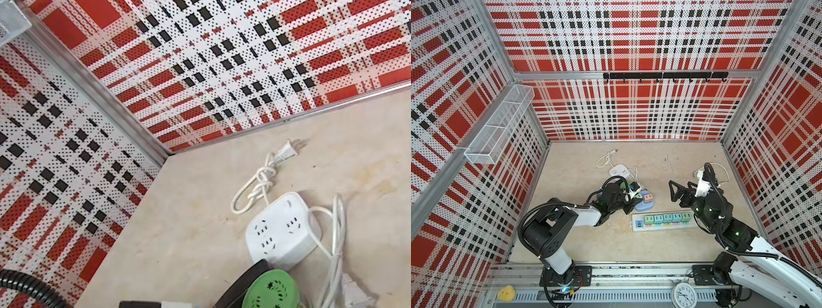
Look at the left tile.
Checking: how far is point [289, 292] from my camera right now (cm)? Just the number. 37.7
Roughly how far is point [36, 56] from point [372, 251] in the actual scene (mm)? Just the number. 786
